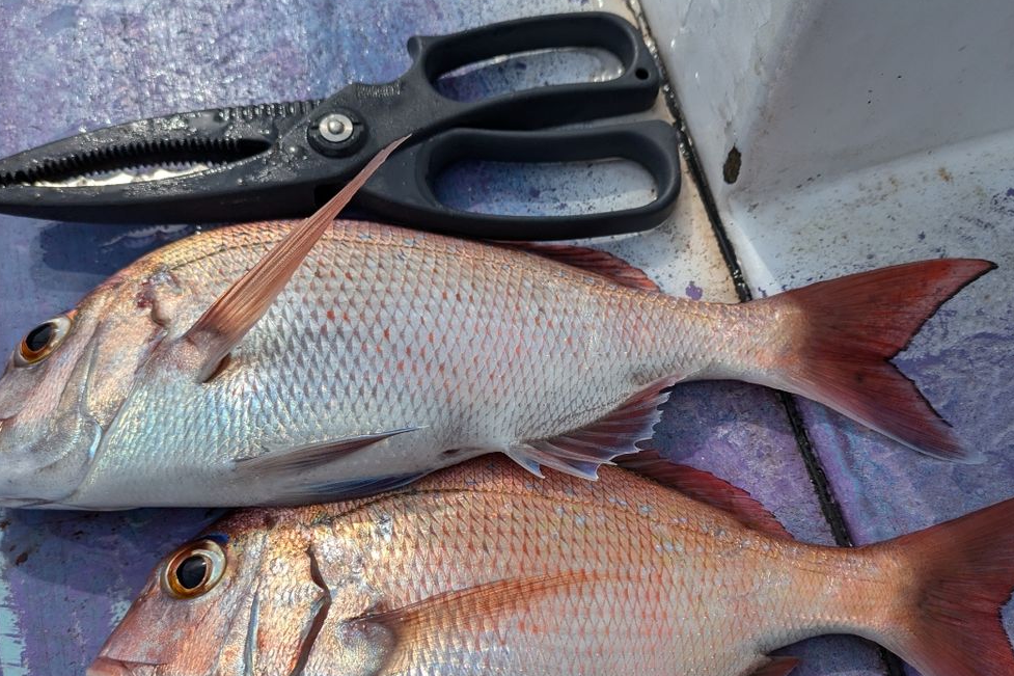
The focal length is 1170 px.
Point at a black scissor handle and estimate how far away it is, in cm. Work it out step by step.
Location: (527, 147)
Edges: (358, 194), (677, 169)
Size in pixels = sqrt((677 - 358)^2 + (194 - 169)^2) = 320 px
True size ≈ 12.3 cm
Depth = focal length * true size / size in pixels = 1170 * 12.3 / 320 = 45.0 cm
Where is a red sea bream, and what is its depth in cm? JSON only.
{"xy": [551, 618], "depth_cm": 38.9}
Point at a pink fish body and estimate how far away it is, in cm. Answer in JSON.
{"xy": [404, 364], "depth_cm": 39.6}
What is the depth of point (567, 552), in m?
0.399
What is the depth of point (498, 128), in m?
0.462
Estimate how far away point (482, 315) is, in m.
0.407
